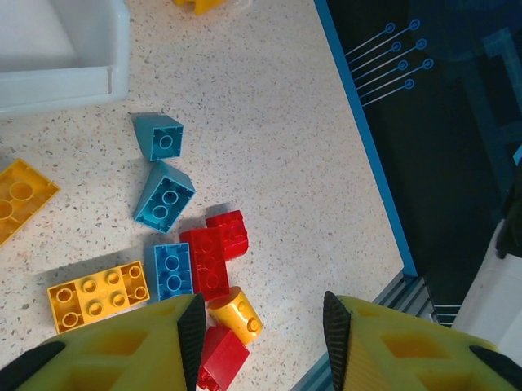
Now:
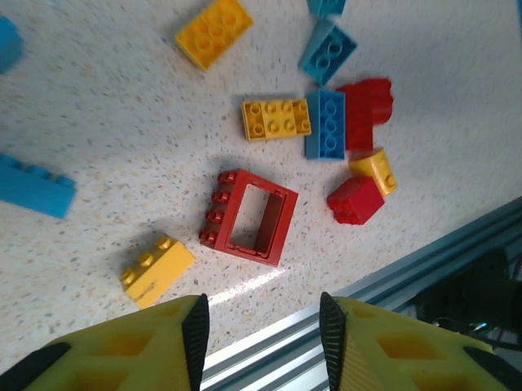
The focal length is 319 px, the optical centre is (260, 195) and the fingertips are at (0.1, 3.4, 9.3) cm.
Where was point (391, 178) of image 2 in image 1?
[253, 322]
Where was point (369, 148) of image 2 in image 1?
[225, 292]
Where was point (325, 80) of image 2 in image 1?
[166, 226]
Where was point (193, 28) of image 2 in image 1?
out of view
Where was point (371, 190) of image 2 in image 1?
[231, 344]
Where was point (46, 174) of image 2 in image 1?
out of view
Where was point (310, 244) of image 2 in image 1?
out of view
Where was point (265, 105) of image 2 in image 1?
[81, 283]
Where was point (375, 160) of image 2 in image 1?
[233, 307]
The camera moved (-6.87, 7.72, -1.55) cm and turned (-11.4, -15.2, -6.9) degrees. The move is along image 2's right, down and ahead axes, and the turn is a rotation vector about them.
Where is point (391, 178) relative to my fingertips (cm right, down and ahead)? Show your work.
Match in image 1: (253, 322)
Lens distortion: small
Corrected for the turn = (253, 322) rotated by (11.4, 15.2, 6.9) degrees = (326, 258)
Shift in y = 258 − 178 = 80 px
Pixels from centre = 258 − 195 = 63 px
Depth = (focal length × move down − pixels from centre × move ahead) / shift = (319 × 7.72 − 63 × (-1.55)) / 80 = (2462.68 − (-97.65)) / 80 = 2560.33 / 80 = 32.0 cm
Right of the camera = (x − centre x) × depth / focal length = (391 − 260) × 32.0 / 319 = 13.1 cm
Down from the camera = (y − centre y) × depth / focal length = (178 − 195) × 32.0 / 319 = -1.7 cm
Offset = (right, down, depth) − fingertips = (13.1, -1.7, 32.0) − (0.1, 3.4, 9.3) = (13.0, -5.1, 22.7) cm
Would the fingertips close on that exact spot? no
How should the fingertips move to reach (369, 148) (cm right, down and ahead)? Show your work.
Match in image 1: (225, 292)
Lens distortion: small
Corrected for the turn = (225, 292) rotated by (11.4, 15.2, 6.9) degrees = (303, 226)
Shift in y = 226 − 148 = 78 px
Pixels from centre = 226 − 195 = 31 px
Depth = (focal length × move down − pixels from centre × move ahead) / shift = (319 × 7.72 − 31 × (-1.55)) / 78 = (2462.68 − (-48.05)) / 78 = 2510.73 / 78 = 32.2 cm
Right of the camera = (x − centre x) × depth / focal length = (369 − 260) × 32.2 / 319 = 11.0 cm
Down from the camera = (y − centre y) × depth / focal length = (148 − 195) × 32.2 / 319 = -4.7 cm
Offset = (right, down, depth) − fingertips = (11.0, -4.7, 32.2) − (0.1, 3.4, 9.3) = (10.9, -8.1, 22.9) cm
Would the fingertips close on that exact spot? no
